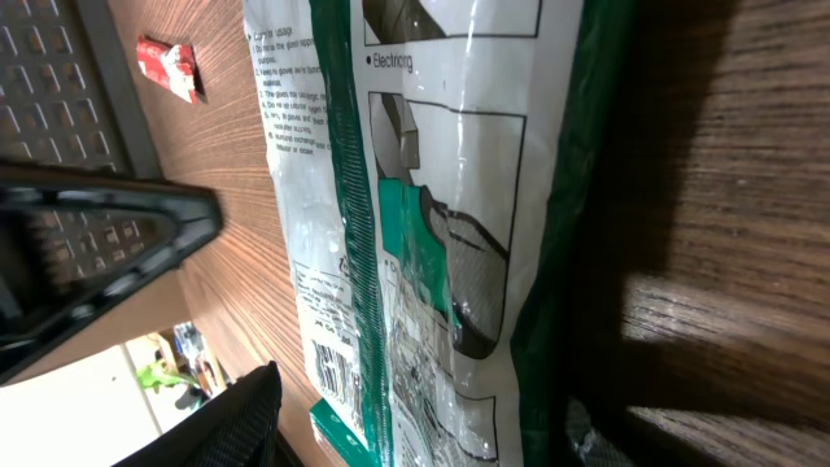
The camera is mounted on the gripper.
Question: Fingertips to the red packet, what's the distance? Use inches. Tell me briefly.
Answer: About 11 inches.

